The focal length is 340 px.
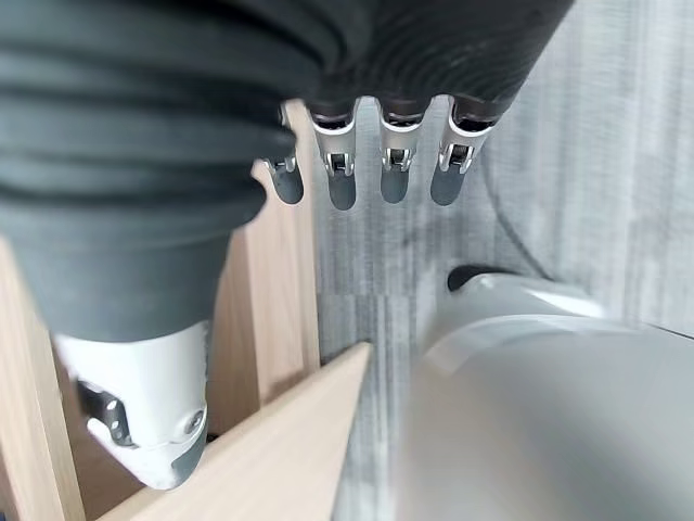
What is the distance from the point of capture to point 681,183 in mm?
467

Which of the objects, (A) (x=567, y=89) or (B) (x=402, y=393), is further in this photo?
(B) (x=402, y=393)

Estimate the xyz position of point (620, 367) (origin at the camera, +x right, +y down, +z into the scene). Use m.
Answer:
(0.139, 0.043, 0.164)

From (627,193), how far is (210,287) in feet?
2.072

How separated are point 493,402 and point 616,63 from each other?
57.3 centimetres

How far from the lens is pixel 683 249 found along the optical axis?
476 mm

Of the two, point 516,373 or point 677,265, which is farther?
point 677,265

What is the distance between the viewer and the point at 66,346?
0.062 meters

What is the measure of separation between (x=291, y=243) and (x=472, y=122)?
0.529m

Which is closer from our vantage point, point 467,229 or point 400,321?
point 467,229

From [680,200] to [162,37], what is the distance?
0.669 meters

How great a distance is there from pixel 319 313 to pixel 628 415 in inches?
23.54

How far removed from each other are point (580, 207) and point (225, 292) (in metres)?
0.646

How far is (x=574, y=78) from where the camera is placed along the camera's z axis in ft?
1.618

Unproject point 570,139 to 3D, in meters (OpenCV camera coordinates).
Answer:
(0.357, -0.207, 0.507)

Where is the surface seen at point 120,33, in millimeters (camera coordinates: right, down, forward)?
(-26, -30, 41)

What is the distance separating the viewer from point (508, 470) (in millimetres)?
129

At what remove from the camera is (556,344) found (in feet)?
0.621

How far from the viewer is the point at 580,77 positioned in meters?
0.490

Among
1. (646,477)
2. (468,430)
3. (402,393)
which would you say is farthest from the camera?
(402,393)

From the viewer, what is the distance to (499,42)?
65 mm

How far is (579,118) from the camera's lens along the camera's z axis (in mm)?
499

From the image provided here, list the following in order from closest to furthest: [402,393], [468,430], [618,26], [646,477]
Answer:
1. [646,477]
2. [468,430]
3. [618,26]
4. [402,393]
